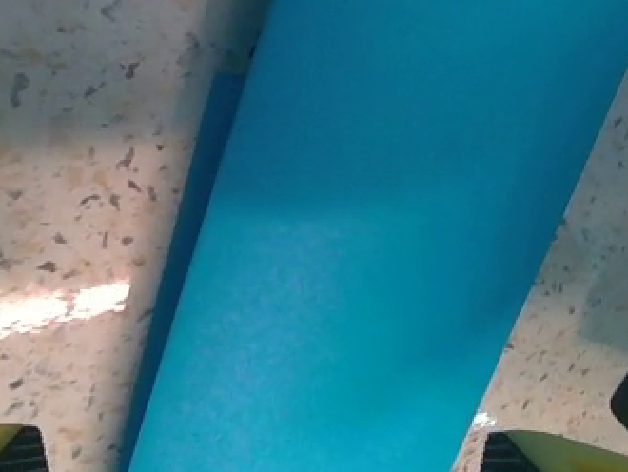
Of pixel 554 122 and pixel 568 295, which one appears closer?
pixel 554 122

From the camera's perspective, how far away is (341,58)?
12.1 cm

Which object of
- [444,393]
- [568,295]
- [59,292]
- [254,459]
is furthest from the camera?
[568,295]

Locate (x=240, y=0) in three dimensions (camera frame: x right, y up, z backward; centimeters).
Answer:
(-1.2, 3.8, -11.7)

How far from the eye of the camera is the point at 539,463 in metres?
0.08

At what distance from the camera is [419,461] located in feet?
0.58

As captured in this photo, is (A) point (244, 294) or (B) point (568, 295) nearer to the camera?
(A) point (244, 294)

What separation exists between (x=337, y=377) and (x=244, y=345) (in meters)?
0.02

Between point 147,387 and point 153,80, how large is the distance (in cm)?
5.3

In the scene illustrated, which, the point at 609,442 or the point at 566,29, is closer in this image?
the point at 566,29

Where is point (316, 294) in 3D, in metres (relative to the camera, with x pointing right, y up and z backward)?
(0.000, -0.010, -0.135)

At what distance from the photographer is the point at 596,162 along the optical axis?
0.583 ft

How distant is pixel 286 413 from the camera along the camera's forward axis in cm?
14.2

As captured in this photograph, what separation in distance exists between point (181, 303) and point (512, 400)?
0.11 meters

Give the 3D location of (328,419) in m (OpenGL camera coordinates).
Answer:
(0.002, -0.036, -0.149)

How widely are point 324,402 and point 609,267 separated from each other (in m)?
0.09

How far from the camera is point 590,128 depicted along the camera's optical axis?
0.539 feet

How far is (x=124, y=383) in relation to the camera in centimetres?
13.3

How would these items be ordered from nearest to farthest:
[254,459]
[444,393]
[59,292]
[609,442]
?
[59,292] < [254,459] < [444,393] < [609,442]

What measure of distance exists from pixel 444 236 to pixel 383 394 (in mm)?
35

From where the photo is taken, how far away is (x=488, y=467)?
0.09 meters

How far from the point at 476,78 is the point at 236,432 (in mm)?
78

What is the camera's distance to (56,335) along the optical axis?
0.402 ft
